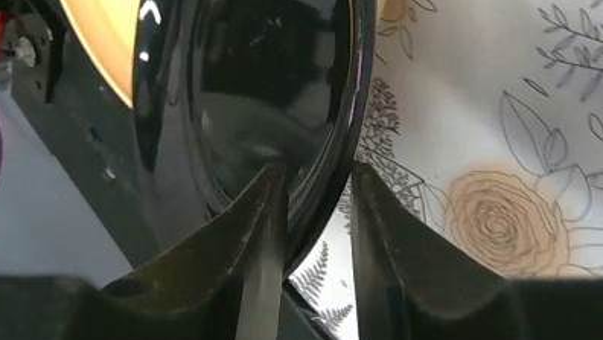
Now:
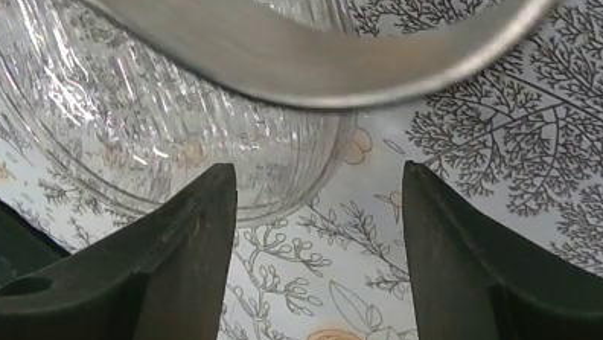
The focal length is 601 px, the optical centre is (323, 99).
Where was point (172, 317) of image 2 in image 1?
on the gripper
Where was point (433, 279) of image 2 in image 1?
on the gripper
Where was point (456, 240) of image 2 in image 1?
on the gripper
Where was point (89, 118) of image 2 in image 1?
out of view
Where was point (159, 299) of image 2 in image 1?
on the gripper
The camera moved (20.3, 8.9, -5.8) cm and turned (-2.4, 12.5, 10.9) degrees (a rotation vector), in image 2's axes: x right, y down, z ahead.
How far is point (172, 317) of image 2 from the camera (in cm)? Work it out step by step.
Same point in image 1: it moves with the camera, so can't triangulate
Estimated depth ~ 8.8 cm
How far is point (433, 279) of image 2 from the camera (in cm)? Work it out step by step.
Same point in image 1: it moves with the camera, so can't triangulate
Estimated depth ~ 10.5 cm
